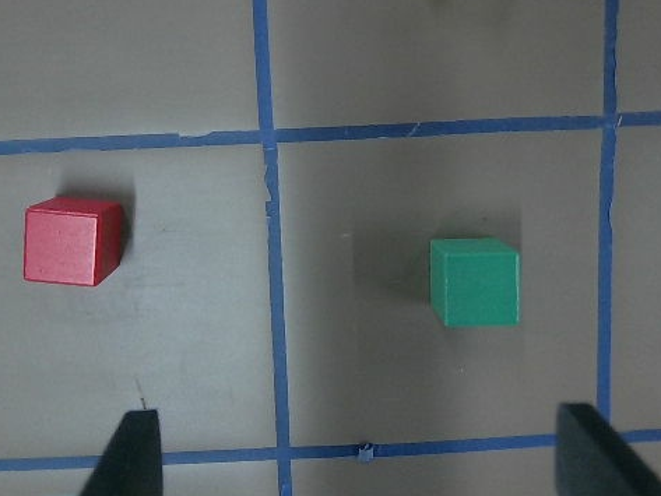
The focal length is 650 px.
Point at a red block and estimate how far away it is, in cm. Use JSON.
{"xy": [73, 235], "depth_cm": 41.7}
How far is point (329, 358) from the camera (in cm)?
48.1
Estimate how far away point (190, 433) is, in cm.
48.8
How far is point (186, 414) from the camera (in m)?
0.486
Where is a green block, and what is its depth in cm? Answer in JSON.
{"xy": [474, 273], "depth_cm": 42.3}
